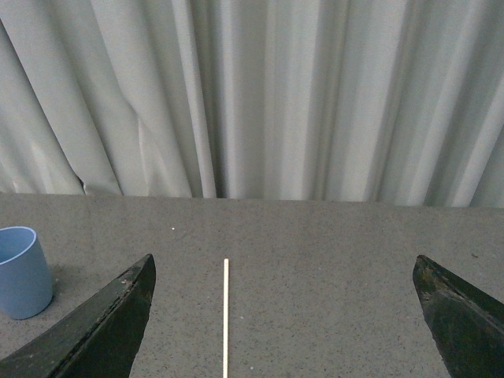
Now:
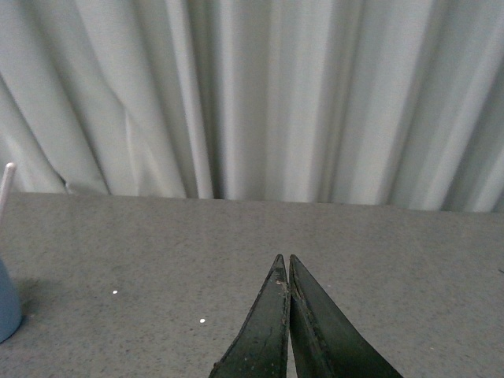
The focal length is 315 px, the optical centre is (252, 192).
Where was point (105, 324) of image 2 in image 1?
hidden
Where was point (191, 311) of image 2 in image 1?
[198, 289]
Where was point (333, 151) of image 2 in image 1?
[324, 153]
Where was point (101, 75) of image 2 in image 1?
[117, 88]
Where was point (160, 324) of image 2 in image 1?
[171, 300]
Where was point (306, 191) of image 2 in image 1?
[301, 190]
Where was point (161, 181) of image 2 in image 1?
[169, 182]
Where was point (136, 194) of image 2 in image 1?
[147, 194]
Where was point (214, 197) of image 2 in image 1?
[217, 196]
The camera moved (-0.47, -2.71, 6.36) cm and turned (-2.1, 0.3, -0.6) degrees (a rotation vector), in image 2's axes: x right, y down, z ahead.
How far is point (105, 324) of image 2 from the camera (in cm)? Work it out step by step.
Same point in image 1: hidden, so can't triangulate
Estimated depth ~ 38.3 cm
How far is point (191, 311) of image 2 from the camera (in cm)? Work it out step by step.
Same point in image 1: (198, 289)
Lens distortion: small
Corrected for the turn = (198, 289) rotated by (2.1, -0.3, 0.6) degrees = (196, 276)
Parallax in y = 276 - 311 = -35 px
Pixels from centre = 276 - 192 = 84 px
Depth = (focal length * move down - pixels from centre * move ahead) / parallax = (315 * (-2.71) - 84 * 6.36) / (-35) = (-853.65 - 534.24) / (-35) = -1387.89 / (-35) = 39.7 cm
